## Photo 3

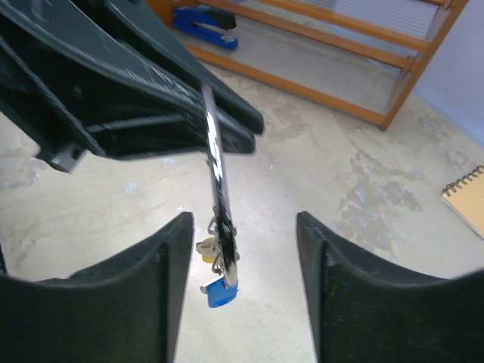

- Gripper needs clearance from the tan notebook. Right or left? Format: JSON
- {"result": "left"}
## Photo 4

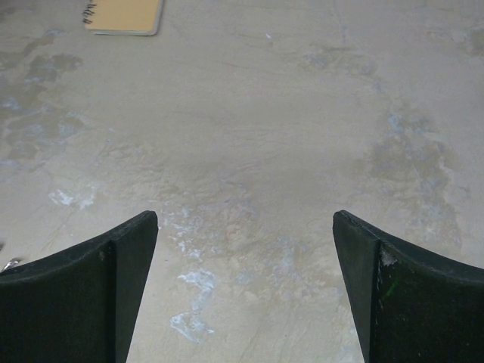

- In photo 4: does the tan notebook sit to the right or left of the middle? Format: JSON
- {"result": "left"}
